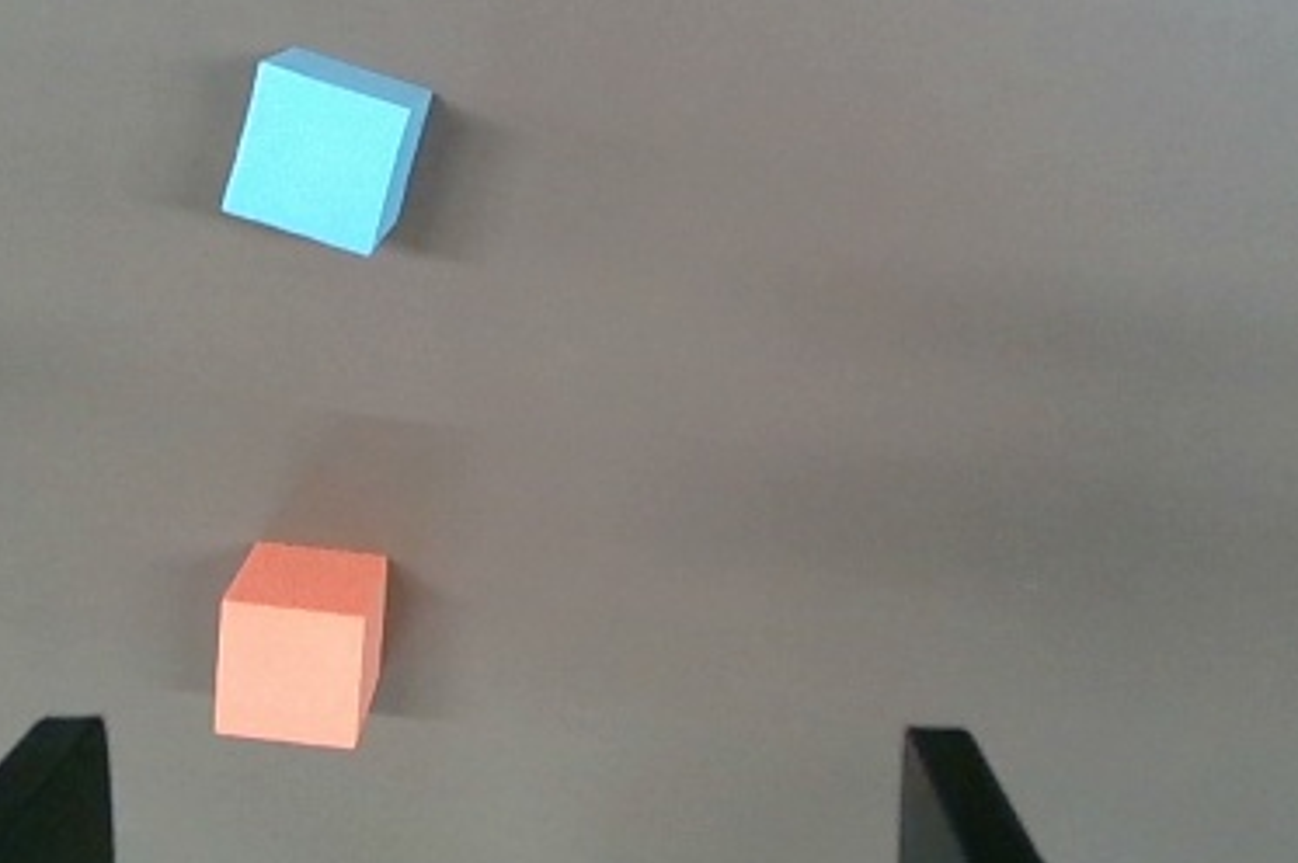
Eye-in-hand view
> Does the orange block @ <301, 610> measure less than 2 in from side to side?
no
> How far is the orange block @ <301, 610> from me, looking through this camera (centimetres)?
55.7 cm
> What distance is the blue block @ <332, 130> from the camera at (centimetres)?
50.2 cm
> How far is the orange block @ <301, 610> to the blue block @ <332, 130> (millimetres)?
202 mm
